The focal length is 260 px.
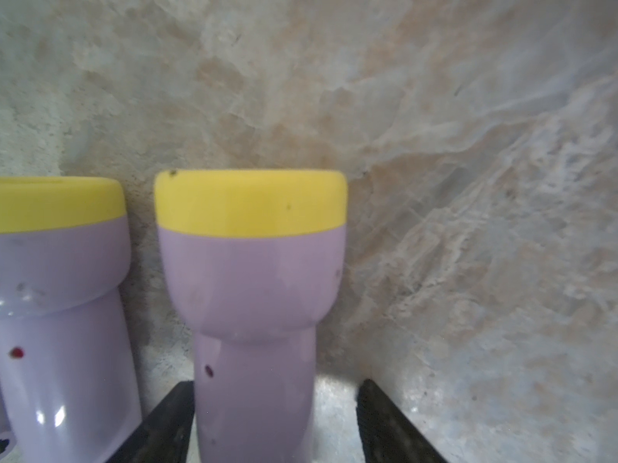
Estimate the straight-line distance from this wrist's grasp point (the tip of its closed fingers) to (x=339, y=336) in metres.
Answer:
0.030

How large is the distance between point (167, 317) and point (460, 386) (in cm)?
10.9

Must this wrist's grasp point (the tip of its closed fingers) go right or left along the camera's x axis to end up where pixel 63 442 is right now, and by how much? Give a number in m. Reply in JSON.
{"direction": "left", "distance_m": 0.065}

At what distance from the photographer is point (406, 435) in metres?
0.069

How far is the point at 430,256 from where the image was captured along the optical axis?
0.087 m

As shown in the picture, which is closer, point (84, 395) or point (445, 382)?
point (84, 395)

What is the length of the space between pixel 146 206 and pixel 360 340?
9.0cm

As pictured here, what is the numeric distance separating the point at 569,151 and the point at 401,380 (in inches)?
3.15

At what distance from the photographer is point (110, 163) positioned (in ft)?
0.287

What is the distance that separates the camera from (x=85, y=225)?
63 mm

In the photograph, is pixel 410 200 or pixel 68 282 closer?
pixel 68 282

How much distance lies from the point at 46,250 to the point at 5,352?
3.5cm

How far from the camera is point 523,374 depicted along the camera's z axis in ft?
0.301

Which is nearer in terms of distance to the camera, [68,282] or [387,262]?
[68,282]

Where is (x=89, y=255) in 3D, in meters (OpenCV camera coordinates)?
(-0.061, 0.006, 0.065)

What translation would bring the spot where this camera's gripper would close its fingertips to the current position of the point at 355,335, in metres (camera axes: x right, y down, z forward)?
(0.028, -0.020, 0.001)

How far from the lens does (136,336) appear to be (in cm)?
9.7

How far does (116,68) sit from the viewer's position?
0.082m

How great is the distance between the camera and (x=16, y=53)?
8.3cm

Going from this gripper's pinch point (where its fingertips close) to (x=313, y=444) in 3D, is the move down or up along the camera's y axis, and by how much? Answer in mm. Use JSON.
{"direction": "down", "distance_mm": 26}

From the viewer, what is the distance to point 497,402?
9.4 centimetres

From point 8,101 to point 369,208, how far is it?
13.8 cm

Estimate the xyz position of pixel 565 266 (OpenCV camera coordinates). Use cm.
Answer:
(7.4, 1.0, 8.6)

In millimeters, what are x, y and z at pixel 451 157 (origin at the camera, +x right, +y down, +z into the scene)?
(41, -20, 83)

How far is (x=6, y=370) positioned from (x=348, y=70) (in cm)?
13.0
